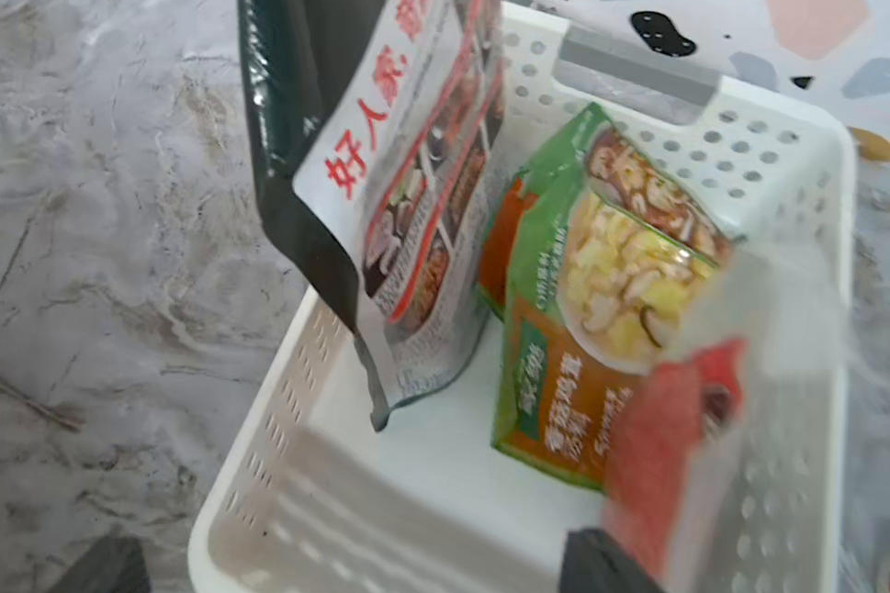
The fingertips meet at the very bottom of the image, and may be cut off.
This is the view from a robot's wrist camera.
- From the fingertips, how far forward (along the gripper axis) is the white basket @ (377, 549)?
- ~12.8 centimetres
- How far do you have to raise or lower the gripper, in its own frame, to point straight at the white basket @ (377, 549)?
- down: 17.0 centimetres
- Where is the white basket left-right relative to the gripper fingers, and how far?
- right: 0.9 centimetres
